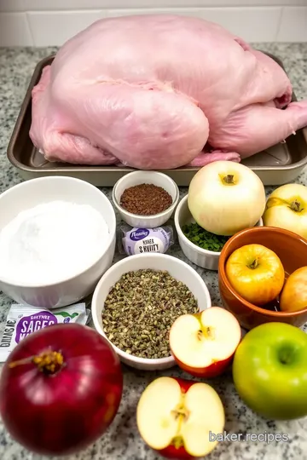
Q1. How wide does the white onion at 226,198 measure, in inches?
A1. Around 3.1 inches.

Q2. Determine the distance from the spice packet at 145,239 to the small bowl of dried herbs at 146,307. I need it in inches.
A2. Around 3.1 inches.

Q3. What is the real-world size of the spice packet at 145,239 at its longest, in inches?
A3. Around 2.3 inches.

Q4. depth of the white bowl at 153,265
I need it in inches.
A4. Around 28.4 inches.

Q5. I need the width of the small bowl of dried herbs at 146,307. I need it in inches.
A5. Around 4.6 inches.

